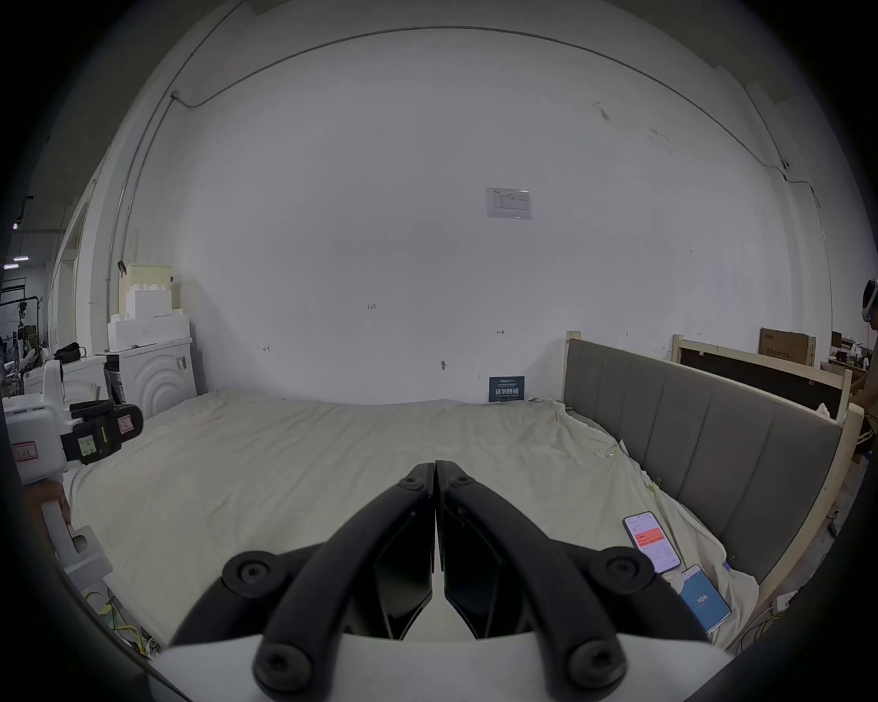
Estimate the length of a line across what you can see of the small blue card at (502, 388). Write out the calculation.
Real span ~ 17.7 cm
Opposite edges: (489, 389), (524, 388)
Span in pixels = sqrt((524 - 489)**2 + (389 - 388)**2) = 35 px
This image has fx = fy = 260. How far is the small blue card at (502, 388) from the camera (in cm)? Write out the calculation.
Distance = focal length * real span / span in pixels = 260 * 17.7 / 35 = 131.5 cm
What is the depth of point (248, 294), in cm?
120.3
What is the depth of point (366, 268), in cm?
117.3
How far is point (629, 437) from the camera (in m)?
0.59
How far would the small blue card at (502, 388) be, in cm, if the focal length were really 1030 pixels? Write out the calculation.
Distance = focal length * real span / span in pixels = 1030 * 17.7 / 35 = 520.9 cm
